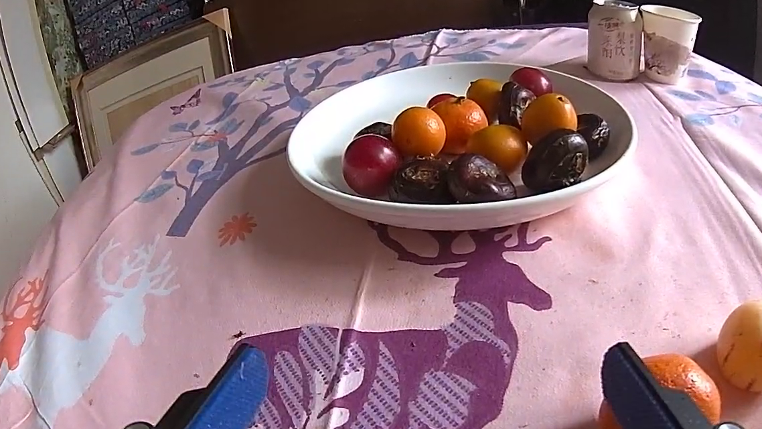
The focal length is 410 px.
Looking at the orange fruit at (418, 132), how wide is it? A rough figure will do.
Just about 0.03 m.
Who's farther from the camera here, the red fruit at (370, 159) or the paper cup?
The paper cup is deeper.
